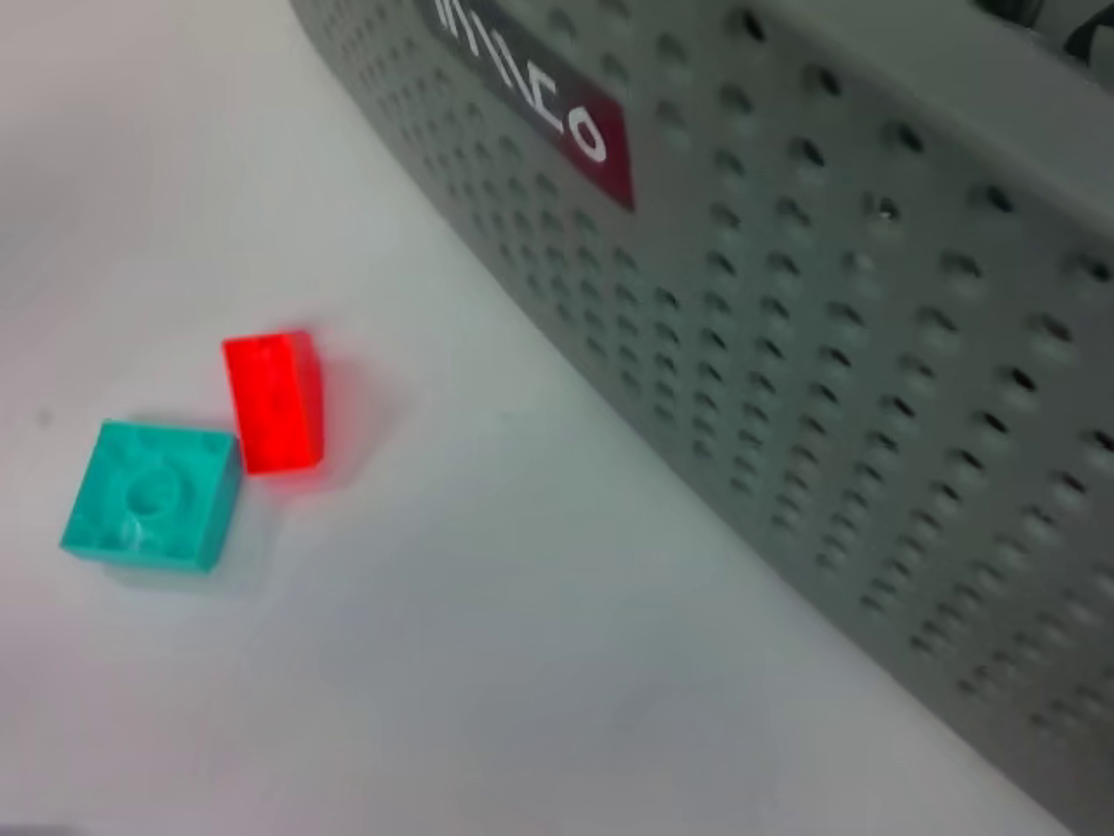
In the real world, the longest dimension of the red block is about 3.0 cm.
